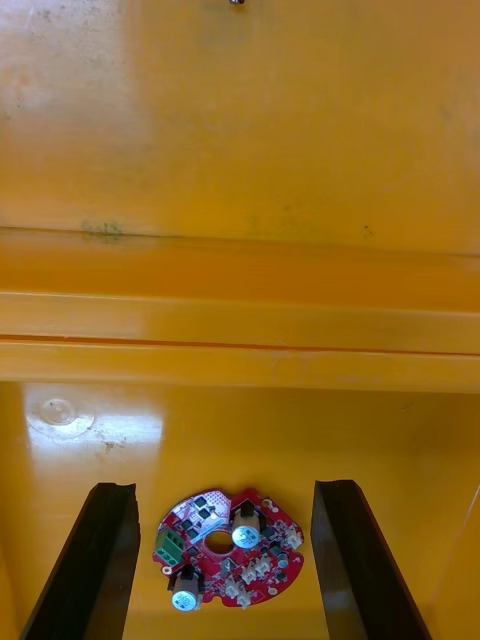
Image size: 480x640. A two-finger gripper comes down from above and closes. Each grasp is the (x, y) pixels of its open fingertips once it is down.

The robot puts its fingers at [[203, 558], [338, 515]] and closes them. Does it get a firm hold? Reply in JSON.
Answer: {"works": false, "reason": "finger_hits_object"}

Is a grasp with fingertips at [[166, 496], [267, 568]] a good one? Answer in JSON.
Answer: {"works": false, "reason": "finger_hits_object"}

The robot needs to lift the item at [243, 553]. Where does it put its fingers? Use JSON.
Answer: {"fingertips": [[231, 493], [302, 576]]}

